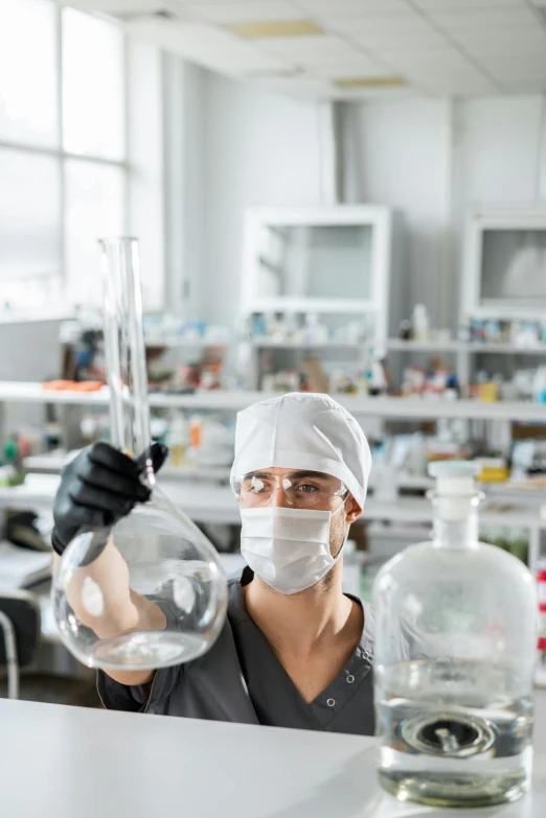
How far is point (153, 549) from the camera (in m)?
0.605
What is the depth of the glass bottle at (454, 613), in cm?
58.8
